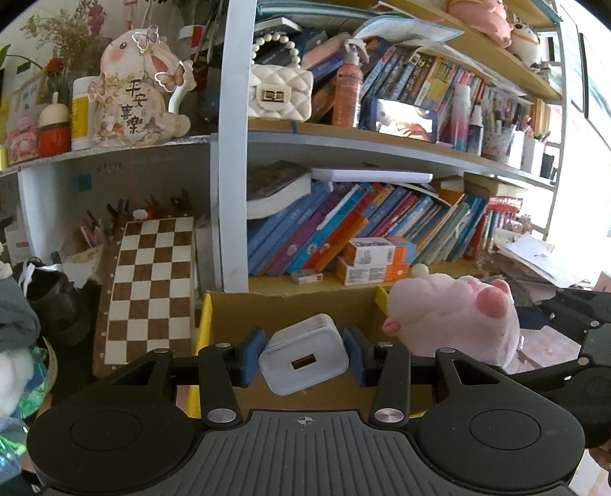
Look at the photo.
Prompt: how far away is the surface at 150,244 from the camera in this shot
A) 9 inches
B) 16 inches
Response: B

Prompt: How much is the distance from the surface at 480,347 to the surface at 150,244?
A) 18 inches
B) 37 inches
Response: A

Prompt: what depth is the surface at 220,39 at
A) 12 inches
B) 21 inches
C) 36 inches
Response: A

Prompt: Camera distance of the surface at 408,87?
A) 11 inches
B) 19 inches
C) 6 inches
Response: B

